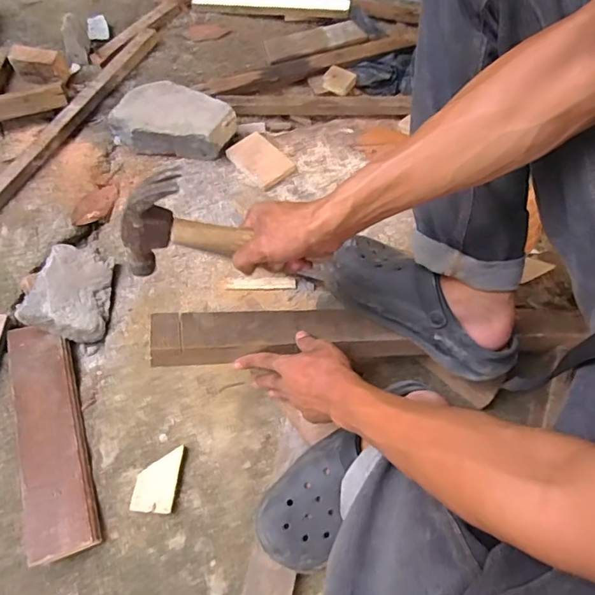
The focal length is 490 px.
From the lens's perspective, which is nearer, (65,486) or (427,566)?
(427,566)

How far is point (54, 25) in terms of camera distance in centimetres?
111.4

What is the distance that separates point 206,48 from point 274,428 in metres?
0.85

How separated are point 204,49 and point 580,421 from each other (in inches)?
41.36

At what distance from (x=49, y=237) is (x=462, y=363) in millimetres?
710

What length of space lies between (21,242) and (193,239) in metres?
0.52

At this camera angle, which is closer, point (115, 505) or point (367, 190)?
point (367, 190)

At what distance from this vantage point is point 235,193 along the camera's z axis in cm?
88.0

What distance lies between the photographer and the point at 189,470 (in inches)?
26.77

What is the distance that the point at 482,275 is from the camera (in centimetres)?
54.9

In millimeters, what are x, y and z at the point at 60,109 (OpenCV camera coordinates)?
(-463, -366, 961)

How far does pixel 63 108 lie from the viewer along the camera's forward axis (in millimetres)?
954

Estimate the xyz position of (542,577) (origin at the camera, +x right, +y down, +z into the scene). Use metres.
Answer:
(0.137, 0.156, 0.275)

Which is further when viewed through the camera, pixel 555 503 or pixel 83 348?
pixel 83 348

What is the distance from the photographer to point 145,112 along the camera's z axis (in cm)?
88.4

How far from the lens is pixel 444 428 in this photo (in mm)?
348

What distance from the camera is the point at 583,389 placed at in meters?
0.37

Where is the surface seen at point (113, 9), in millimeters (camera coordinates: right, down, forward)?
(-440, -687, 1174)

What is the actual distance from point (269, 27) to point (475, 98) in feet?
2.98

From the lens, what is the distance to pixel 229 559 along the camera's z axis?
0.64 metres

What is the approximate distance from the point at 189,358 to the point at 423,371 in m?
0.36

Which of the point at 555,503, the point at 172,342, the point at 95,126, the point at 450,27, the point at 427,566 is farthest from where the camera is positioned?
the point at 95,126

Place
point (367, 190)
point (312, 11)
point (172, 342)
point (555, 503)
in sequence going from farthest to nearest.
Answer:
point (312, 11) → point (172, 342) → point (367, 190) → point (555, 503)
